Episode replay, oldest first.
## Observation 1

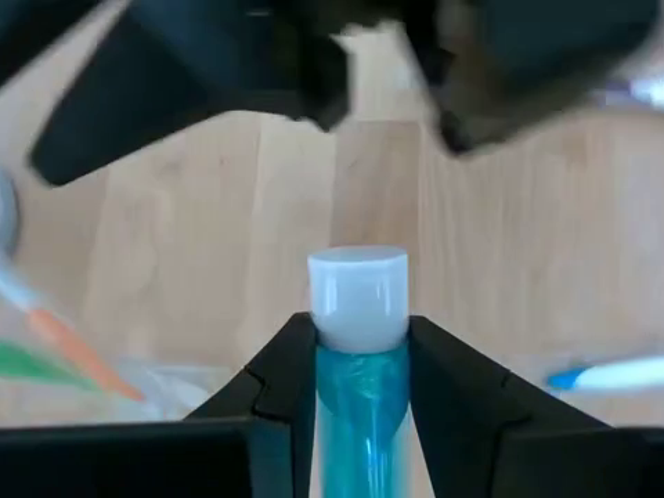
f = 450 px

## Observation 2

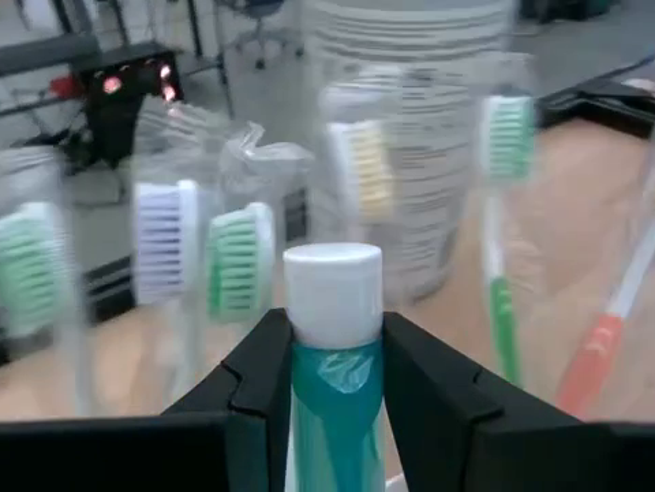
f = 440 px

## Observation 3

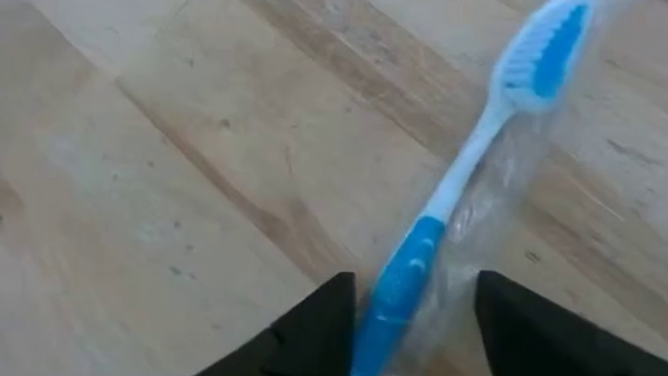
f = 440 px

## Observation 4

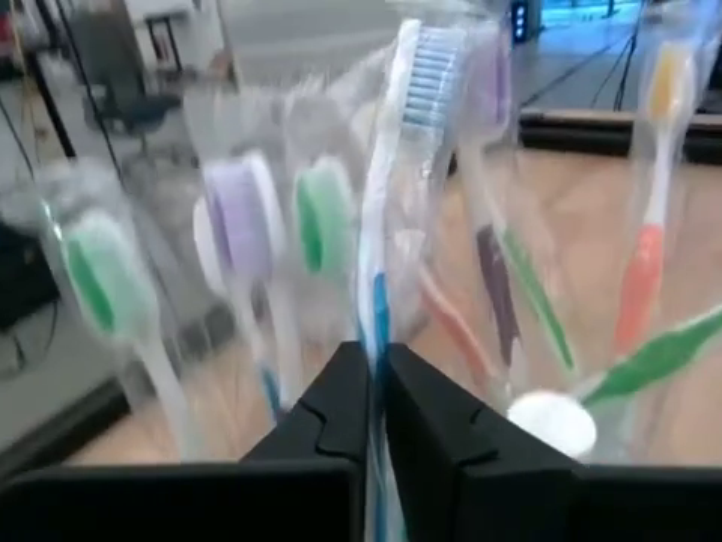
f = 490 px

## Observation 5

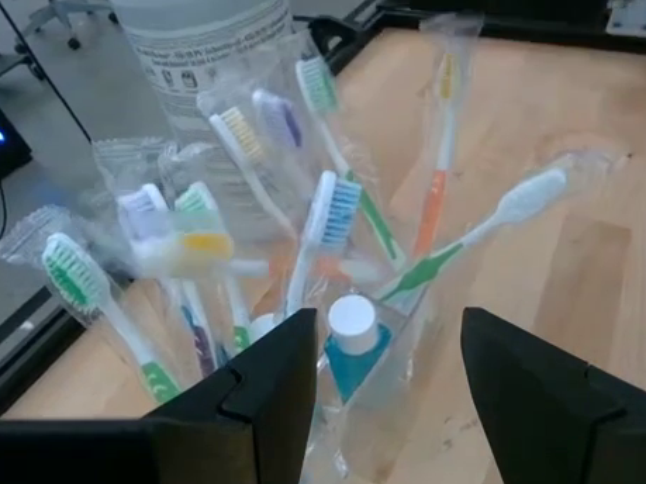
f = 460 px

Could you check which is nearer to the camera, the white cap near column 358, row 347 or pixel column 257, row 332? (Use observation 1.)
The white cap near column 358, row 347

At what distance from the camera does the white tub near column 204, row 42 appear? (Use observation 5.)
26.4 centimeters

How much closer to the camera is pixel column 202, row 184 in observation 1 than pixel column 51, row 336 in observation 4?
158.5 centimeters

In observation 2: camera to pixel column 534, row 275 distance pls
33.4 centimeters

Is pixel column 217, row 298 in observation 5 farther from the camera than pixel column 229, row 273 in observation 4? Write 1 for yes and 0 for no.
1

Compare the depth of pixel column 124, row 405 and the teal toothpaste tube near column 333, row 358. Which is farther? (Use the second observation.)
Pixel column 124, row 405

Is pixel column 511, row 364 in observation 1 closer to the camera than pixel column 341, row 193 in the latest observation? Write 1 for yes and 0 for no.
0

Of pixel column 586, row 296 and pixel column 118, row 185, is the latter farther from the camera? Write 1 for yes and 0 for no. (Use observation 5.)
0

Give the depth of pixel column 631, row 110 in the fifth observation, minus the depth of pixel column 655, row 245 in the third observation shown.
33.6 centimeters

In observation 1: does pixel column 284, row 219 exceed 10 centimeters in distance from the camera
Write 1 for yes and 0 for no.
1

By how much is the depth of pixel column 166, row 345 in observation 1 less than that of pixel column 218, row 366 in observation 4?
6.5 centimeters

